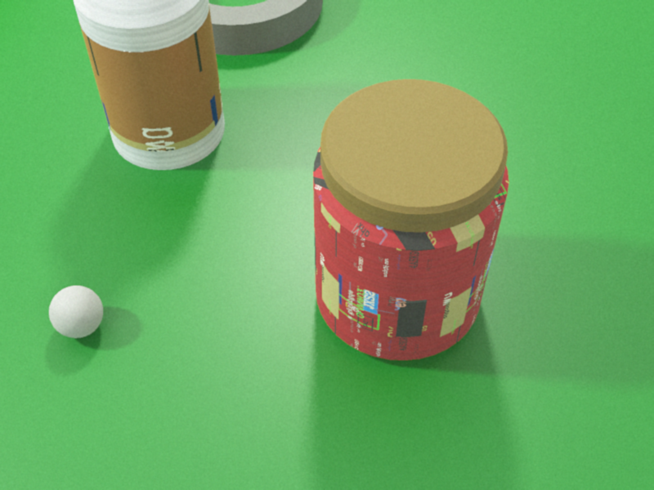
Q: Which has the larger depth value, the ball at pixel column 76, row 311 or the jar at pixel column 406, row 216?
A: The ball
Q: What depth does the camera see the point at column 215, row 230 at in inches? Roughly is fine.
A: 19 inches
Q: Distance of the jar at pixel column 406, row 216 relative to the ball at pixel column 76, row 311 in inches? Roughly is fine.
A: 7 inches
